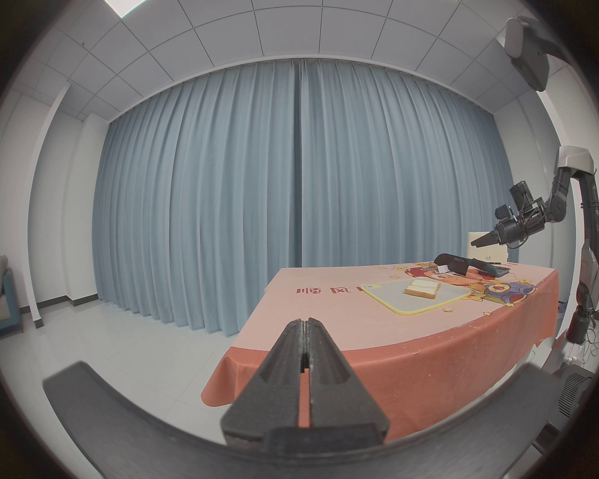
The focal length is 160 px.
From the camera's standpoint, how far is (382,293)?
1.208 ft

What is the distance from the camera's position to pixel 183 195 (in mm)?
1220

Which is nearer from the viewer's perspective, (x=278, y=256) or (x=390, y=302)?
(x=390, y=302)

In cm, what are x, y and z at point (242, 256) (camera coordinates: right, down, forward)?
(-43.6, 14.7, 122.4)

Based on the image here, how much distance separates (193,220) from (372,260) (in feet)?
4.95

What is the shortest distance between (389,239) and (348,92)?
1.47 metres

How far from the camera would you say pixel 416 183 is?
3.982 ft

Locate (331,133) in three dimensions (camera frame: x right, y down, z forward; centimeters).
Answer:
(27.1, -87.3, 122.8)

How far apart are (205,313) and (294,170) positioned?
1.39m

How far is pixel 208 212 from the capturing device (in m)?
1.25

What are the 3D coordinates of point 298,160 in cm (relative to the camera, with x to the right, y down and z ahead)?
(-0.7, -61.2, 123.9)

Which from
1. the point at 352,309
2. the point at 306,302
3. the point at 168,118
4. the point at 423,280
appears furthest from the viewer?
the point at 168,118

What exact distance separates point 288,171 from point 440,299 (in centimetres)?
119.3

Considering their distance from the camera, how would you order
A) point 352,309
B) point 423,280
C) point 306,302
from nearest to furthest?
1. point 352,309
2. point 306,302
3. point 423,280

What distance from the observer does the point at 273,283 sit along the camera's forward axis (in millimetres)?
495

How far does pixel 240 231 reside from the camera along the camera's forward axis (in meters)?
1.23

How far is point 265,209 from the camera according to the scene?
3.950 ft

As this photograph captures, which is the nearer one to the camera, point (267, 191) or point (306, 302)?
point (306, 302)

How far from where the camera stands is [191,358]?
2.840 feet

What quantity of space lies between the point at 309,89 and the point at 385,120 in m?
0.78

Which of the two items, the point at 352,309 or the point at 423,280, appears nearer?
the point at 352,309

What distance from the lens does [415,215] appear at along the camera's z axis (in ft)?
4.04

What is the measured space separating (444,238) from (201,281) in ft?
7.20
